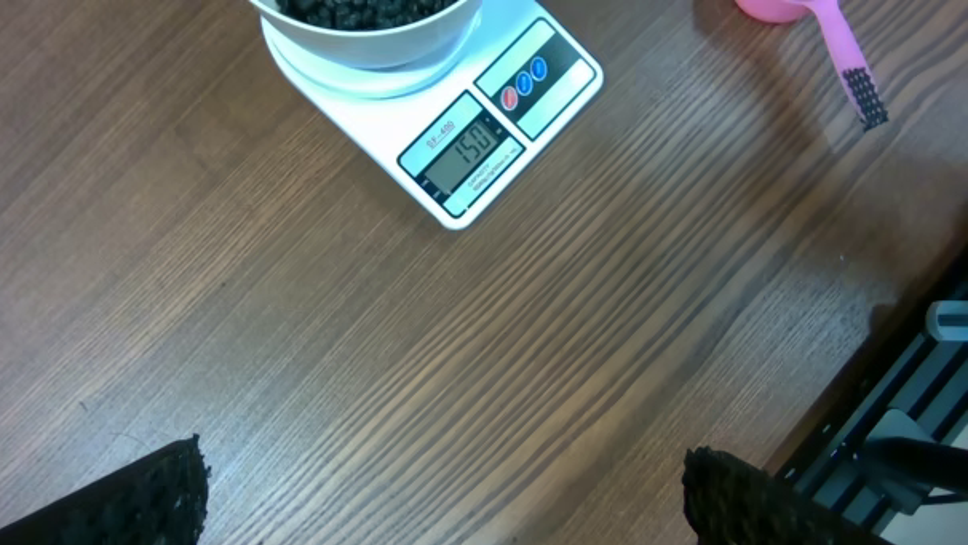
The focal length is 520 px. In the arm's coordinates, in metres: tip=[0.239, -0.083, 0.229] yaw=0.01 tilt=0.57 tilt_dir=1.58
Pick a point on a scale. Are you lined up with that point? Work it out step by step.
Scale: pixel (454, 117)
Going straight down, the gripper lands at: (456, 384)
Offset right in the image ≈ -0.004 m
Offset up in the image ≈ 0.169 m
Image right, in the arm's axes = (cos(yaw), sin(yaw)) = (cos(0.01), sin(0.01)) = (1.000, 0.010)
Image up, in the arm's axes = (-sin(yaw), cos(yaw)) = (-0.010, 1.000)
Move = offset right × image right + offset up × image up = -0.004 × (1.000, 0.010) + 0.169 × (-0.010, 1.000) = (-0.006, 0.169) m
Target = tip + move = (0.239, -0.083) + (-0.006, 0.169) = (0.233, 0.086) m
Distance to move = √((-0.006)² + 0.169²) = 0.169 m
Lined up (within 0.02 m)? 0.169 ≥ 0.02, so no
